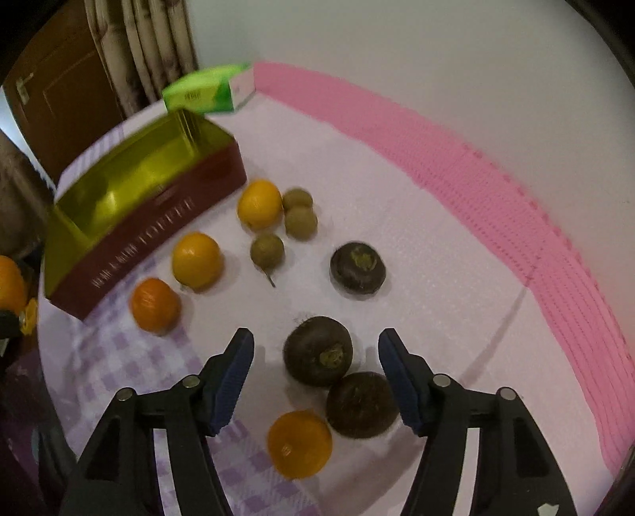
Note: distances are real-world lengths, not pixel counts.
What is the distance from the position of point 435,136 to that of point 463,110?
61 mm

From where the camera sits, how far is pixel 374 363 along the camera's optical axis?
14.7cm

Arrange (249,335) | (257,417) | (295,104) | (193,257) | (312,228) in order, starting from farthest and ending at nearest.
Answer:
1. (295,104)
2. (312,228)
3. (193,257)
4. (257,417)
5. (249,335)

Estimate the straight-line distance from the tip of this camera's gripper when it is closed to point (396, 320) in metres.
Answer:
0.06

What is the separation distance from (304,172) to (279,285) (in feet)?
0.40

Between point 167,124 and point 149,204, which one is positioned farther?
point 167,124

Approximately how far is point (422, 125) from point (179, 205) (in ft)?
1.06

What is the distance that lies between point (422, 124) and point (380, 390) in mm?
344

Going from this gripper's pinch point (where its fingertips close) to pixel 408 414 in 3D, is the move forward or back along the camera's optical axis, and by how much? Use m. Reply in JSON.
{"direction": "back", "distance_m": 0.058}

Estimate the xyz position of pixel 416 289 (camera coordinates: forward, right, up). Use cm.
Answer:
(17.1, 7.4, -1.5)

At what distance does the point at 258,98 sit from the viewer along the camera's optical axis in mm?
325

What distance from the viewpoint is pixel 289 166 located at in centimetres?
23.3

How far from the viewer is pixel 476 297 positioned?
0.17 metres

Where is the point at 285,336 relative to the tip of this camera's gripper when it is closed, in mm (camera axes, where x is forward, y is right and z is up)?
(27, -22, -7)

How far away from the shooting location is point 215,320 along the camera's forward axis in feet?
0.53

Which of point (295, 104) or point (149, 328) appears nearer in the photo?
point (149, 328)

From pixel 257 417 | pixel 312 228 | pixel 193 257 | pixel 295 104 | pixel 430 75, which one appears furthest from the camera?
pixel 295 104

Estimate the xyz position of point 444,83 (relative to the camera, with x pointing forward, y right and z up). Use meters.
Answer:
(0.227, 0.176, 0.257)

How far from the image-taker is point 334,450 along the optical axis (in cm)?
12.1

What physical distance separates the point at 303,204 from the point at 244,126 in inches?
7.47

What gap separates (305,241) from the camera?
7.48 inches

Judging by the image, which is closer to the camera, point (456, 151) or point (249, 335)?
point (249, 335)

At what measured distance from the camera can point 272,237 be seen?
6.72 inches

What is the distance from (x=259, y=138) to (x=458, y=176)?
0.24 m

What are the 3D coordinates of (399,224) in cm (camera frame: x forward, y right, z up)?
(19.8, 7.1, 3.9)

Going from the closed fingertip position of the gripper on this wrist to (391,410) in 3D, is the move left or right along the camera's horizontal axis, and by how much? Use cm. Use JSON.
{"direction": "right", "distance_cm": 4.0}

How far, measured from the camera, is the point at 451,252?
0.19m
